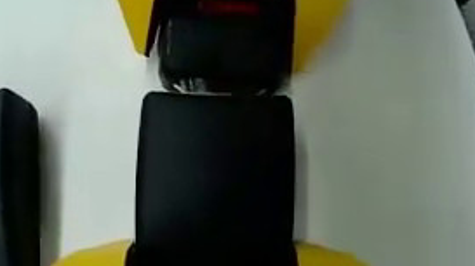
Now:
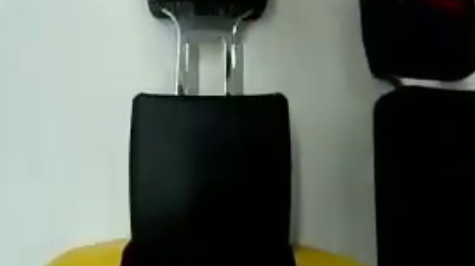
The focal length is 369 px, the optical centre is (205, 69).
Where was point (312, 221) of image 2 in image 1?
[84, 219]
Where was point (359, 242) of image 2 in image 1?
hidden
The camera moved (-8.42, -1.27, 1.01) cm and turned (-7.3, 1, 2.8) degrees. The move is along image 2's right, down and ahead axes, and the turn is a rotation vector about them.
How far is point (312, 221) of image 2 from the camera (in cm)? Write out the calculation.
Same point in image 1: (84, 219)
Lens distortion: too large to triangulate
Estimated depth ≈ 12.2 cm
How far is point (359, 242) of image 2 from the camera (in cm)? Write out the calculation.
Same point in image 1: hidden, so can't triangulate
Estimated depth ≈ 11.8 cm
